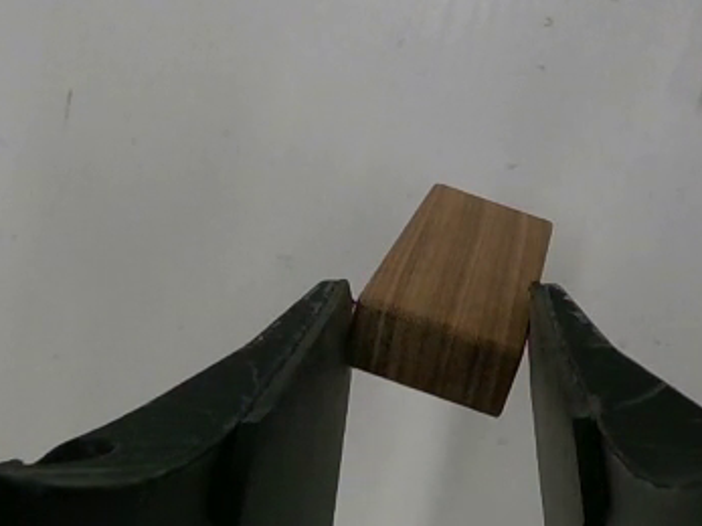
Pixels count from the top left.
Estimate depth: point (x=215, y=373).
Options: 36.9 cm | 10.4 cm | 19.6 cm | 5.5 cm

10.4 cm

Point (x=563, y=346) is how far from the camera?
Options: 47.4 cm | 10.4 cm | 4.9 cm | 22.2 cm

10.4 cm

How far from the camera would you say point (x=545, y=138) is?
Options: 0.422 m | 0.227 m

0.227 m

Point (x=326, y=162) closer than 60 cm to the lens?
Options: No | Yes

Yes

